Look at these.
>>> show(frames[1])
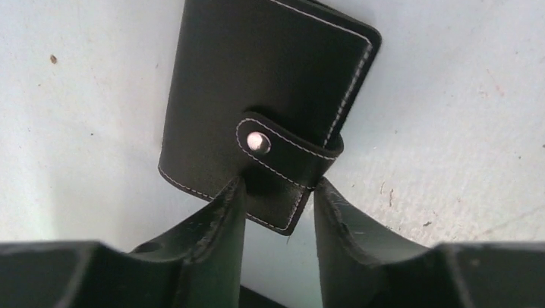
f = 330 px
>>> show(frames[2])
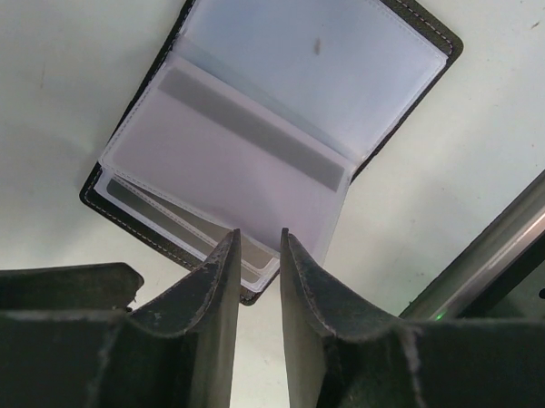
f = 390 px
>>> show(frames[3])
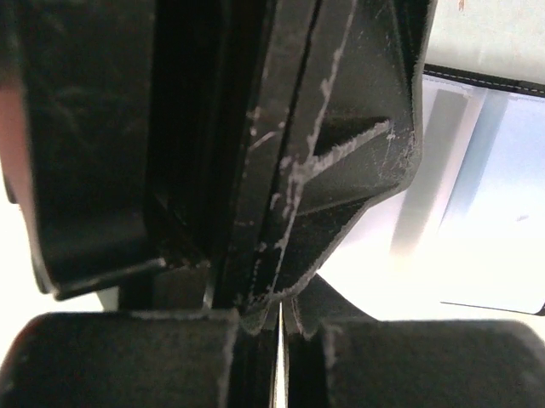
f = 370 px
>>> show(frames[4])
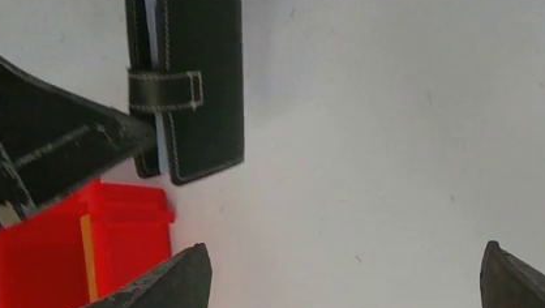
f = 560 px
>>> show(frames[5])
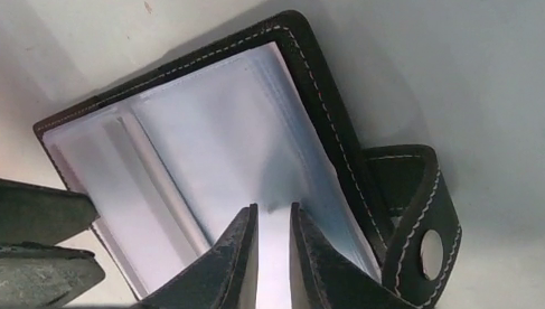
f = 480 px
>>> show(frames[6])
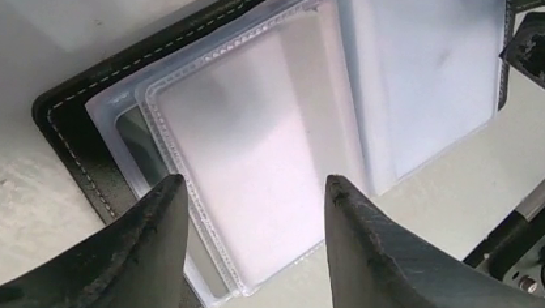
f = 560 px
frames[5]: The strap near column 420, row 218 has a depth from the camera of 0.12 m.
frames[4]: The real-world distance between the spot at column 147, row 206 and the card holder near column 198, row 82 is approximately 0.15 m.
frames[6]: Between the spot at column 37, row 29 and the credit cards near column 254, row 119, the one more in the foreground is the spot at column 37, row 29.
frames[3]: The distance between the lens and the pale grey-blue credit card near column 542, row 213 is 0.16 m.
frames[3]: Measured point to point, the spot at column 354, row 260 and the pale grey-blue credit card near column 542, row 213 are 0.09 m apart.
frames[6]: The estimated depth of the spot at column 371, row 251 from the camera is 0.09 m.
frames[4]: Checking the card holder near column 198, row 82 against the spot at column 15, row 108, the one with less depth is the spot at column 15, row 108.
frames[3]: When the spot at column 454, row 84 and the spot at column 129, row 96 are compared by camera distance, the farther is the spot at column 454, row 84.
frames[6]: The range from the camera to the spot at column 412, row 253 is 0.09 m.
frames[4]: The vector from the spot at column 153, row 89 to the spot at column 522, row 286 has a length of 0.23 m.
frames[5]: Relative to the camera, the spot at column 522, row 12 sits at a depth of 0.10 m.
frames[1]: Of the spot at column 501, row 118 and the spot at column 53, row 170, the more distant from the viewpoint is the spot at column 53, row 170.
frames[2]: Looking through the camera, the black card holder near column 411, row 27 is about 0.16 m away.
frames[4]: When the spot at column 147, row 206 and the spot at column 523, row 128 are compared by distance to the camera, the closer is the spot at column 523, row 128.
